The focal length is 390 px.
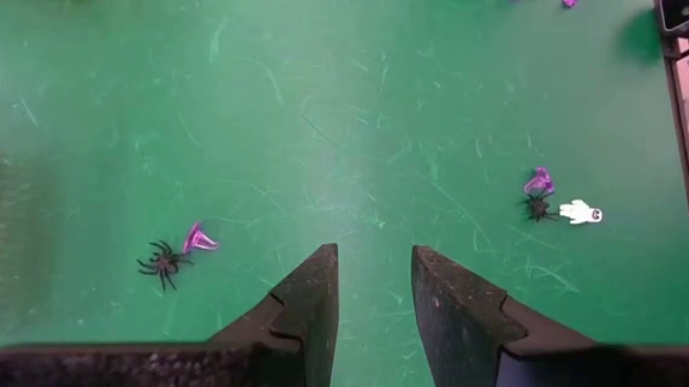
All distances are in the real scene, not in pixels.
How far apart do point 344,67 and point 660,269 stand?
0.34 metres

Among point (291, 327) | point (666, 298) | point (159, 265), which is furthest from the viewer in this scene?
point (666, 298)

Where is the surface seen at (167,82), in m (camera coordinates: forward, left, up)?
(0.288, 0.132, 0.083)

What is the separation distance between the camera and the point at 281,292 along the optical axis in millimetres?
75

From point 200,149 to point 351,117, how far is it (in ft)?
0.39

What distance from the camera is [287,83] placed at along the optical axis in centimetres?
30.8

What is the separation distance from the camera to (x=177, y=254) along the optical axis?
0.879ft

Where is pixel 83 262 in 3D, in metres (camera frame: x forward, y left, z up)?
(0.255, 0.174, -0.046)

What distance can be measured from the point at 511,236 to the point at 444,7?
213 millimetres

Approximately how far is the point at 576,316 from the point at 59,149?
0.42m

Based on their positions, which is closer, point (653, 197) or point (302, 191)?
point (302, 191)

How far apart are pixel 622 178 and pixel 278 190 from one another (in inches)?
12.43

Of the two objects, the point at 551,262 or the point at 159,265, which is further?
the point at 551,262

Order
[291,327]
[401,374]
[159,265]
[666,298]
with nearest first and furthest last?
[291,327], [159,265], [401,374], [666,298]

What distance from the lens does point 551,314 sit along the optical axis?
321 mm

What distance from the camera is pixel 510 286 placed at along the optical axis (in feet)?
1.04

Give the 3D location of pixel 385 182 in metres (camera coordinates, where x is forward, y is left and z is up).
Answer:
(0.311, -0.032, 0.009)

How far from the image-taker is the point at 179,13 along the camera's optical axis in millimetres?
300

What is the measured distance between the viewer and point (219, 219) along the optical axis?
0.28 meters

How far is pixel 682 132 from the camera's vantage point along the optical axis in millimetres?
386

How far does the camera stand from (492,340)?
6.1 cm

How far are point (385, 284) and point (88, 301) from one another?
0.669 feet

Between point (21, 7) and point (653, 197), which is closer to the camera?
point (21, 7)
